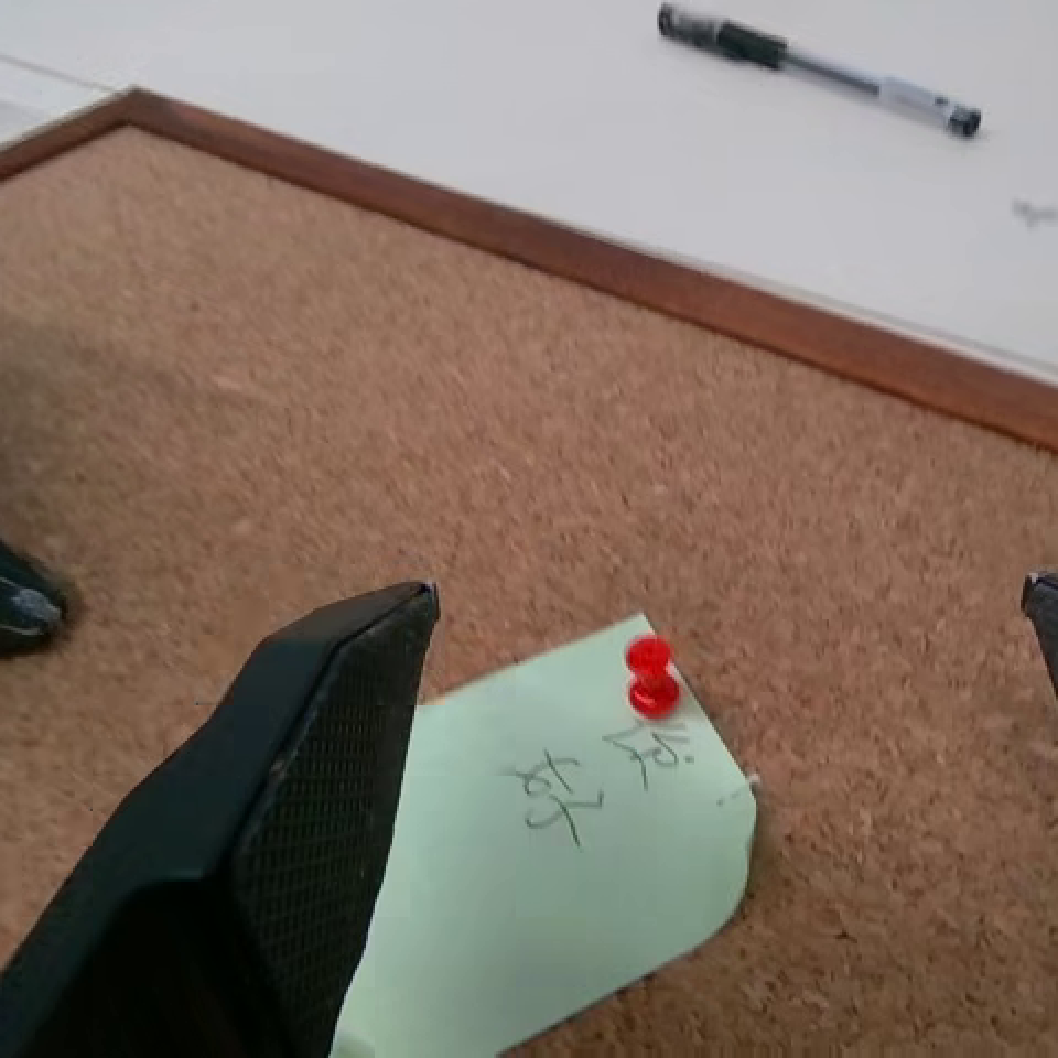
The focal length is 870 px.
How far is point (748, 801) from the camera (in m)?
0.121
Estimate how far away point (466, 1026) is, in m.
0.105
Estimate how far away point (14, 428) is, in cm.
18.2
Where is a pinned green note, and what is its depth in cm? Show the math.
Location: (560, 880)
Endpoints: (429, 705), (592, 1003)
Size in pixels = √((592 − 429)² + (1003 − 705)²) = 340 px
True size ≈ 4.9 cm
Depth = focal length × true size ÷ size in pixels = 870 × 4.9 ÷ 340 = 12.5 cm
